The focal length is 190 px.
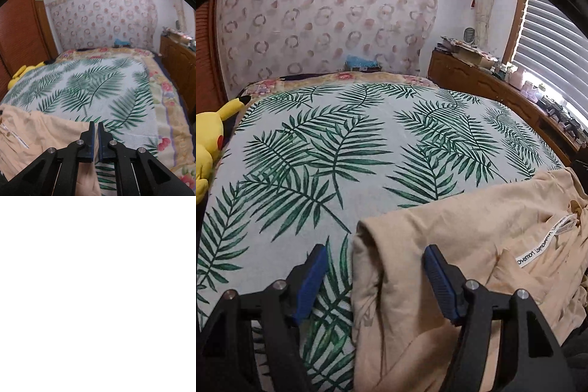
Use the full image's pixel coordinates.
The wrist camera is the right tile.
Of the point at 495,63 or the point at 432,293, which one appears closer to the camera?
the point at 432,293

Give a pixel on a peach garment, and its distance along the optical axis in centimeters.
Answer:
(469,241), 12.6 centimeters

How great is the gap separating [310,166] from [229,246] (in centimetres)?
10.6

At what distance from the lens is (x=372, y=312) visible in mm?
94

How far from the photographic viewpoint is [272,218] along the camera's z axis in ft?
0.41

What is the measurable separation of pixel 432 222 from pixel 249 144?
22.5cm

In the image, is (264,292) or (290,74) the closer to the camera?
(264,292)

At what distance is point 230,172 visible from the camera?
14.3 centimetres

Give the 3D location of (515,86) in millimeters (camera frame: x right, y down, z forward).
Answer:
(1193, -1020, 1225)

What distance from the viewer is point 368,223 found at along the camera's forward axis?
11.3cm

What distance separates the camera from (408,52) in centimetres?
166.6

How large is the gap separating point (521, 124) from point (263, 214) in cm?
57.8

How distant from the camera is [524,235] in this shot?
14.8 centimetres

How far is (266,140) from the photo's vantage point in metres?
0.18

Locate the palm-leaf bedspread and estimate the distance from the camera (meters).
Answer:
(349, 157), 0.183 meters

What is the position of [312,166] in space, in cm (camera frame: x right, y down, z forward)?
(-7.8, -3.0, 16.7)

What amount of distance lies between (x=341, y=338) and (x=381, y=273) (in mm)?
51

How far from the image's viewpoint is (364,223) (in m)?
0.11

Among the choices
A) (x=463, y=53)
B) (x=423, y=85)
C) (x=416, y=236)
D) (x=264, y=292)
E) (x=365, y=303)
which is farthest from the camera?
(x=463, y=53)
